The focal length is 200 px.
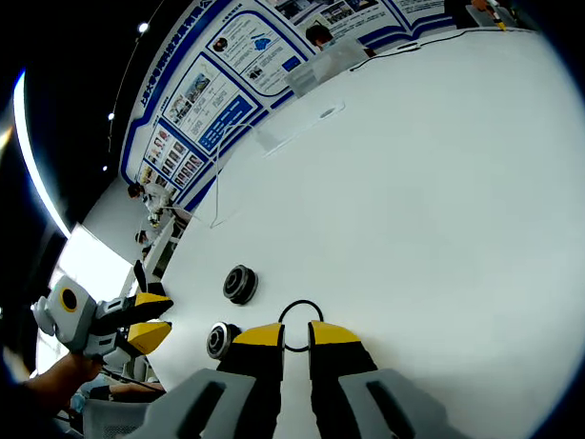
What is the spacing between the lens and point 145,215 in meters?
3.473

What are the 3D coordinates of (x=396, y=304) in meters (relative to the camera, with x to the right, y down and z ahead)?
(0.063, 0.051, 0.102)

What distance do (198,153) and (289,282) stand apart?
3.050 m

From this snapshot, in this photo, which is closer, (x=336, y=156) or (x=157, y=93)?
(x=336, y=156)

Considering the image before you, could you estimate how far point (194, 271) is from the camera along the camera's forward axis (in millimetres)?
380

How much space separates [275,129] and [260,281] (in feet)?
2.102

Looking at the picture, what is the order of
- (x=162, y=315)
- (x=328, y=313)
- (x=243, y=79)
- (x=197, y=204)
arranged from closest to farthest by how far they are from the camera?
(x=328, y=313) → (x=162, y=315) → (x=243, y=79) → (x=197, y=204)

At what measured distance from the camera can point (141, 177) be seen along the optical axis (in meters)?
3.196

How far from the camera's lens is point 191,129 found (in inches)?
92.02

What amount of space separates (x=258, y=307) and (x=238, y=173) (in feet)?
1.761

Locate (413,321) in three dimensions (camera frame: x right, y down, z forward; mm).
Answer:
(68, 57, 88)

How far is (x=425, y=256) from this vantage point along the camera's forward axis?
10.6cm

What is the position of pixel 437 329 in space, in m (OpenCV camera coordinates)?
(0.078, 0.058, 0.075)

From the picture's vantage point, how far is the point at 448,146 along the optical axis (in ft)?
0.450

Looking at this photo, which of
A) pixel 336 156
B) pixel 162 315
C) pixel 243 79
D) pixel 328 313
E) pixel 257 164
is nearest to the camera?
pixel 328 313

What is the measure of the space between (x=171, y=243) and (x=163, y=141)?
5.664 feet

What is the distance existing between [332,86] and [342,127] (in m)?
0.484

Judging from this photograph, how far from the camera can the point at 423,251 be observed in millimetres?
109

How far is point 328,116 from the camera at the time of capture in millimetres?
408

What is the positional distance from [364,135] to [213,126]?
101.65 inches

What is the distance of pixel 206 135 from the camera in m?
2.416

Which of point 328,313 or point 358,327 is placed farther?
point 328,313

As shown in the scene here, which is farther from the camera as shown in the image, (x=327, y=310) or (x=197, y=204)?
(x=197, y=204)
